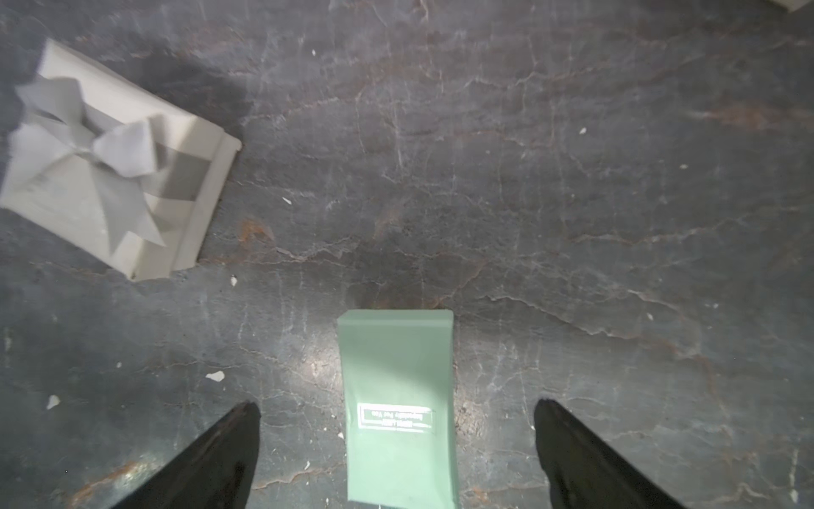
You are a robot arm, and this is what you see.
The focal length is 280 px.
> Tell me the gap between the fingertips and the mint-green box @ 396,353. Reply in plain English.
Measured at the fingertips, my distance to the mint-green box @ 396,353 is 2.5 cm.
